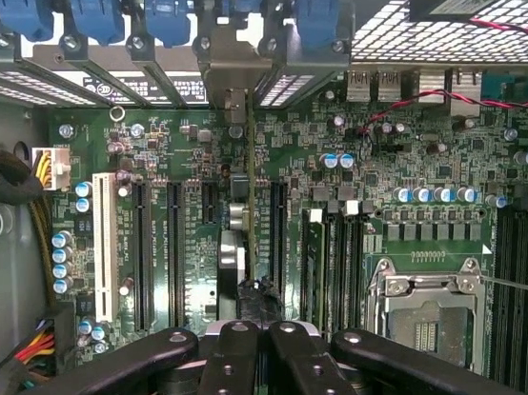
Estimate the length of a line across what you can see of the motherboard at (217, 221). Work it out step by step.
Physical span ≈ 27.3 cm
Endpoints: (54, 217), (496, 230)
Apparent span = √((496 - 54)² + (230 - 217)²) = 442 px
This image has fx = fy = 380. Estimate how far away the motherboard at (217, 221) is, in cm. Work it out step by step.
Distance = focal length × physical span / apparent span = 380 × 27.3 / 442 = 23.5 cm
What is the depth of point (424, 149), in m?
0.23
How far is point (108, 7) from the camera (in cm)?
9.9
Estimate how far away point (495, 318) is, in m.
0.24
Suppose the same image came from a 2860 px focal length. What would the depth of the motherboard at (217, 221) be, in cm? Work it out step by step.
Distance = focal length × physical span / apparent span = 2860 × 27.3 / 442 = 176.6 cm
